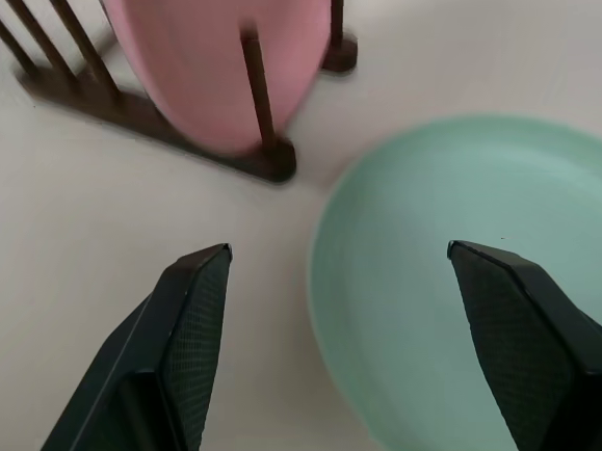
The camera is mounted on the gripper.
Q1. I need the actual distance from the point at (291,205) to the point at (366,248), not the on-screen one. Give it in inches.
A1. approx. 1.9 inches

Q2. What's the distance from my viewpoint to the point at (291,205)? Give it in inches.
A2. approx. 8.8 inches

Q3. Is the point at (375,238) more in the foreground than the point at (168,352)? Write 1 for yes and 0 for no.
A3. 0

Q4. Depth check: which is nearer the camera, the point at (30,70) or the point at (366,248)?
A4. the point at (366,248)

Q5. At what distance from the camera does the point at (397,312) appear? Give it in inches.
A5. approx. 7.4 inches

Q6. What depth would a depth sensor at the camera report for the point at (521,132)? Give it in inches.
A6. approx. 9.1 inches

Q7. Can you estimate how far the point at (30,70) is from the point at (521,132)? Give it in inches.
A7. approx. 12.3 inches

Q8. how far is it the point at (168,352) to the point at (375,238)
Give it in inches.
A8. approx. 6.2 inches

